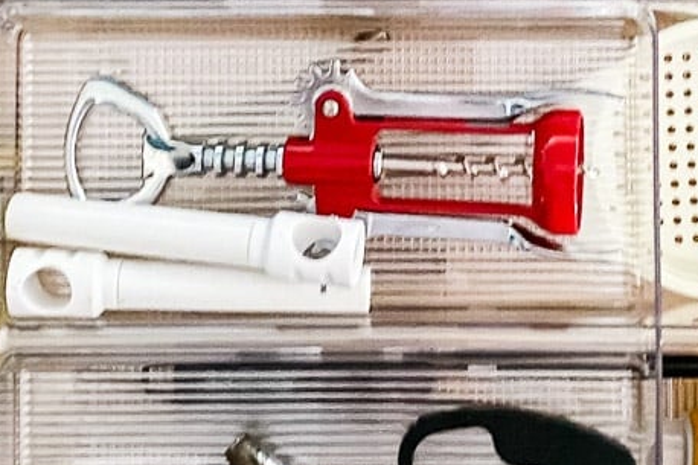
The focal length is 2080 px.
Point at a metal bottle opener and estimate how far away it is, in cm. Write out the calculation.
Location: (384, 159)
Edge pixels: (66, 131), (581, 177)
Span in the image = √((581 − 66)² + (177 − 131)²) = 517 px
Real span ≈ 17.4 cm
Distance from the camera = focal length × real span / span in the image = 2080 × 17.4 / 517 = 70.0 cm
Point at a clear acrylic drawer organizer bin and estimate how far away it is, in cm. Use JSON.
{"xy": [326, 392], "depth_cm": 69.8}
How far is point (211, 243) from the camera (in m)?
0.682
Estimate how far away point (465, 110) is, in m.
0.701
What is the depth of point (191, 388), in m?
0.700
